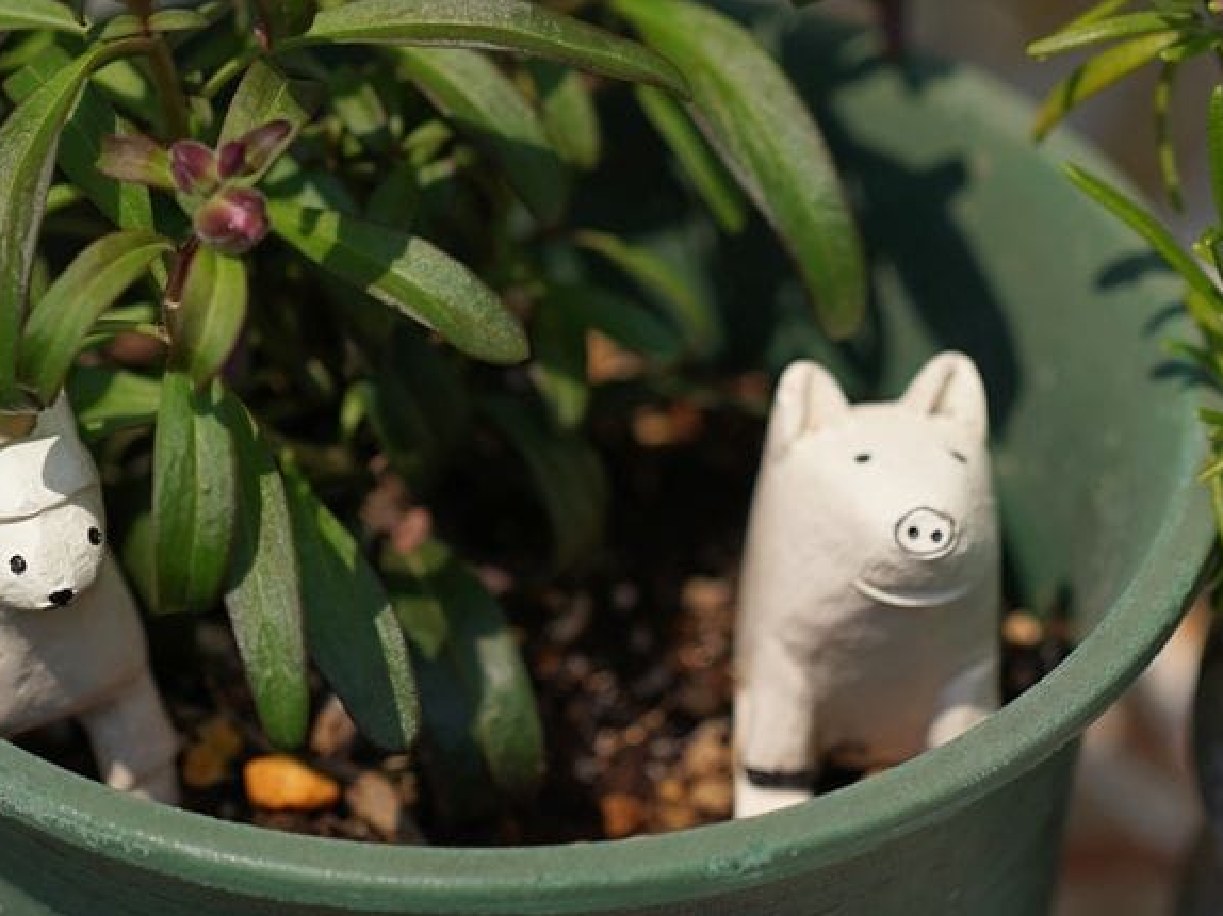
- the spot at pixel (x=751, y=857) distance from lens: 40.9 centimetres
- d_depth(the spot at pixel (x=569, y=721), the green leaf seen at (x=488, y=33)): 7.2 centimetres
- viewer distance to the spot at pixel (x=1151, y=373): 48.1 centimetres
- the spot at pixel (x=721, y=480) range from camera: 53.6 centimetres
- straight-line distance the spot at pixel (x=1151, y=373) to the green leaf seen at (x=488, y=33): 9.8 centimetres
